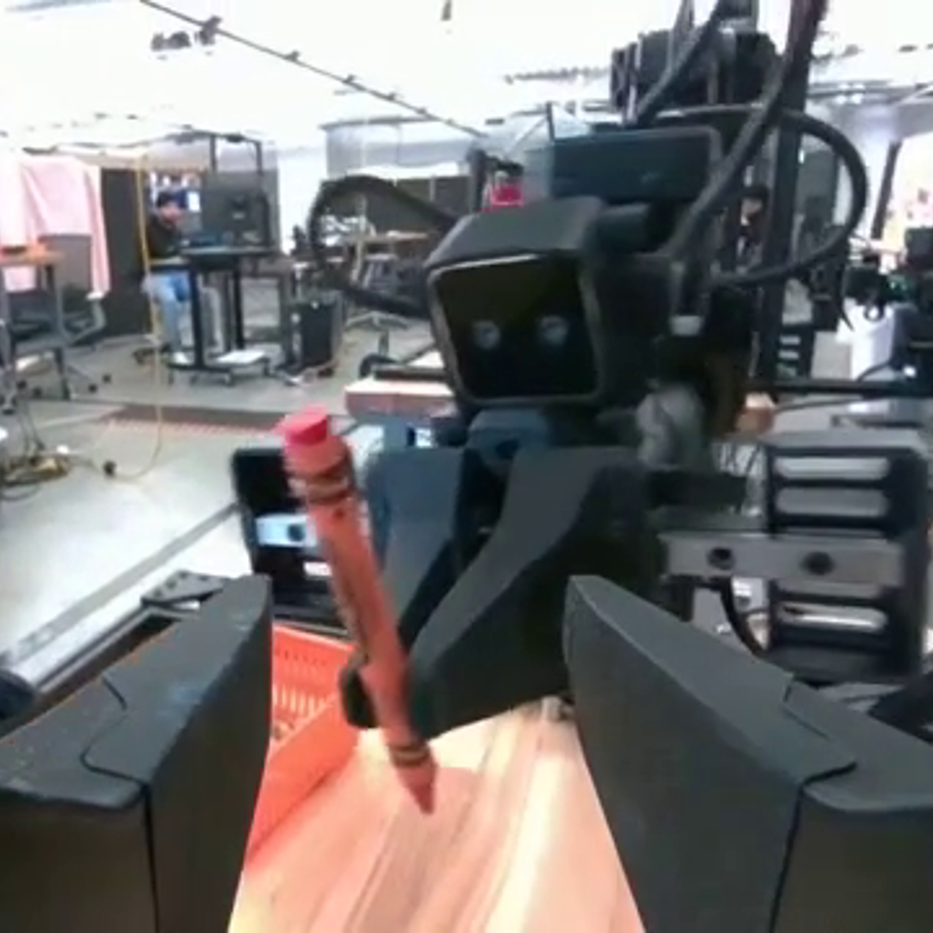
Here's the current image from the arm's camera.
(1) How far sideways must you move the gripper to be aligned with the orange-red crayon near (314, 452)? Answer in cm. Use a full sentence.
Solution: Compared with the fingertips, the orange-red crayon near (314, 452) sits off to the side by 1.6 centimetres left.
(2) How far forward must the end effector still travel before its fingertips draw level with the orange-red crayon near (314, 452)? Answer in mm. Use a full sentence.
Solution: Projected onto the approach axis, the distance from the fingertips to the orange-red crayon near (314, 452) comes to 28 millimetres.
